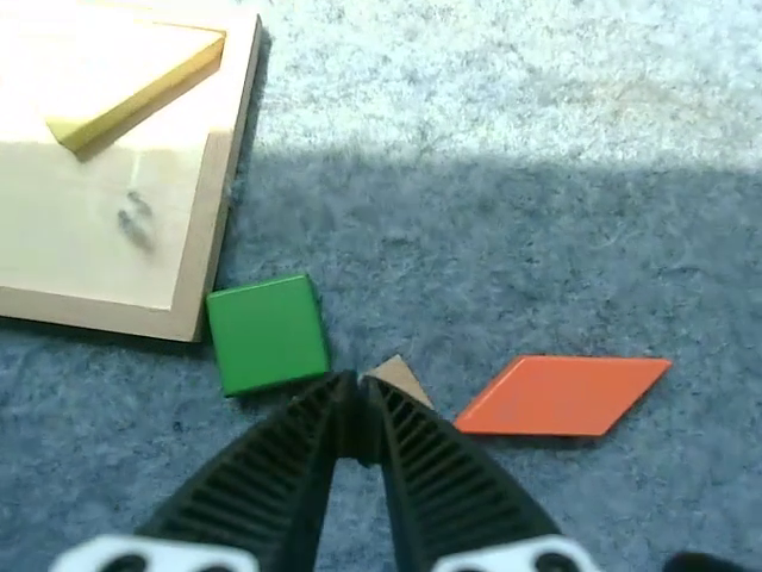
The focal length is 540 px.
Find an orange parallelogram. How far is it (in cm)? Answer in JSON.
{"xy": [560, 397], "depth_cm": 17.1}
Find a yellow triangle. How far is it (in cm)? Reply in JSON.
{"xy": [137, 78], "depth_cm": 19.2}
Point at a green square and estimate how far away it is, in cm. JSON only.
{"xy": [268, 335], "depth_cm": 17.5}
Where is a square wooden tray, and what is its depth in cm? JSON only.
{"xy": [220, 203], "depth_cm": 18.2}
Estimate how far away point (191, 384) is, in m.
0.182
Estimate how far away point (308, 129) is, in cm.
19.4
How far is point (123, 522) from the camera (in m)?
0.175
